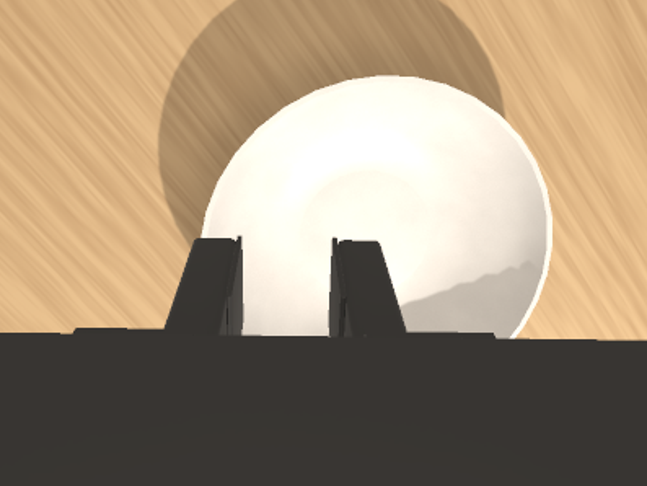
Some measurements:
> distance camera the bowl at pixel (396, 193)
Report lengths in centimeters.
It's 37.3 centimeters away.
> Pick the farther one: the point at (209, 82) or the point at (590, 183).
The point at (590, 183) is further away.
> How long would a straight line from the bowl at pixel (396, 193) to the point at (67, 180) be, in centimeters?
Roughly 18.9 centimeters in a straight line.
> what depth is the point at (455, 123) at
Report lengths in centimeters.
The depth is 34.3 centimeters.
> What depth does the camera see the point at (67, 180) at, in centimeters?
That's 34.6 centimeters.
> How far does the camera sit from the point at (74, 53), in centimeters?
I'd estimate 32.4 centimeters.
